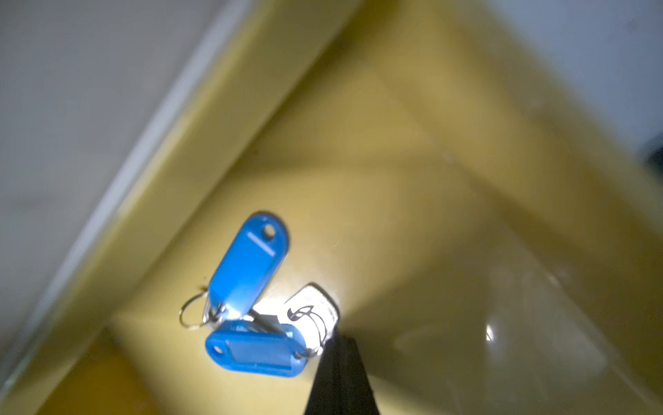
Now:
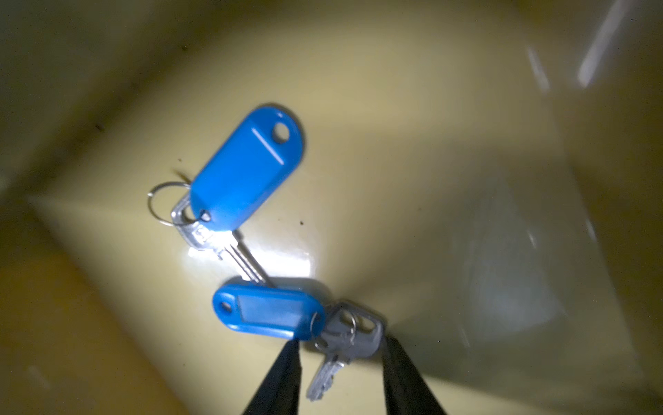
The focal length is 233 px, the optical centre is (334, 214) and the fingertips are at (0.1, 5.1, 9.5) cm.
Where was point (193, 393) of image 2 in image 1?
out of view
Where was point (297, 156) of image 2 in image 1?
[284, 246]
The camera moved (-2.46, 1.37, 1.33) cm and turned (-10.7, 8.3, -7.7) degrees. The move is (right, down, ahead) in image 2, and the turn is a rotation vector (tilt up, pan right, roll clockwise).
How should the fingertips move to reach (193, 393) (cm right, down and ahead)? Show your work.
Match in image 1: out of view, so can't triangulate
Estimated depth ≈ 12.4 cm
Right of the camera ≈ -7.5 cm
Down from the camera ≈ 8.9 cm
Offset = (right, down, depth) - fingertips = (-7.5, 8.9, 12.4) - (0.1, 5.1, 9.5) = (-7.6, 3.8, 2.9) cm
Is that point where the fingertips would close? no
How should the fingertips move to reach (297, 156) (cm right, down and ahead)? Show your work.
Match in image 1: (284, 246)
Lens distortion: small
Without the rotation = (284, 246) rotated by (10.7, -8.3, 7.7) degrees = (247, 193)
Shift in x = 247 - 297 = -50 px
Pixels from centre = 247 - 334 = -87 px
Depth = (focal length × move right - pixels from centre × move ahead) / shift = (233 × (-2.46) - (-87) × 1.33) / (-50) = (-573.18 - (-115.71)) / (-50) = -457.47 / (-50) = 9.1 cm
Right of the camera ≈ -1.4 cm
Down from the camera ≈ -2.1 cm
Offset = (right, down, depth) - fingertips = (-1.4, -2.1, 9.1) - (0.1, 5.1, 9.5) = (-1.5, -7.2, -0.4) cm
Is that point where the fingertips would close? no
